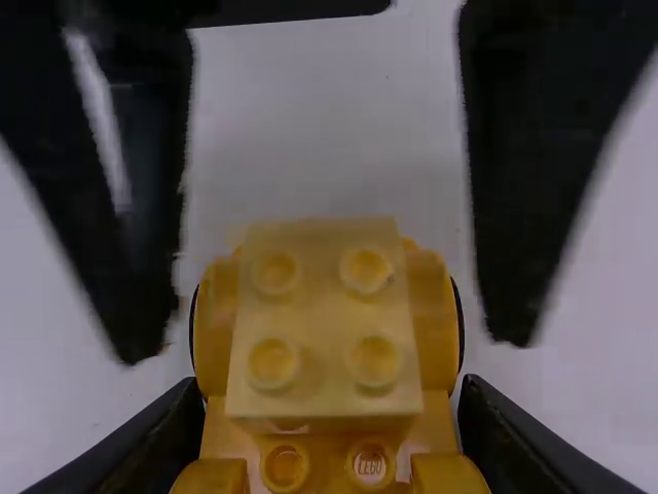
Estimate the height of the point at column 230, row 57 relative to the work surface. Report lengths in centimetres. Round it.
Approximately 0 centimetres
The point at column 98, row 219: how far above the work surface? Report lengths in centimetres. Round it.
Approximately 6 centimetres
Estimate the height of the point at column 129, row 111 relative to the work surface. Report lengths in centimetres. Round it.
Approximately 6 centimetres
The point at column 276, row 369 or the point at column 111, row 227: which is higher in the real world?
The point at column 111, row 227
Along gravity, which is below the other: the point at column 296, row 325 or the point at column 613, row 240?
The point at column 613, row 240
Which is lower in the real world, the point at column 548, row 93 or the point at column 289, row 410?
The point at column 289, row 410
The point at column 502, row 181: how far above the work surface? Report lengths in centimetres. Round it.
Approximately 6 centimetres
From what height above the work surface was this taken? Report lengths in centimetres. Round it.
Approximately 11 centimetres
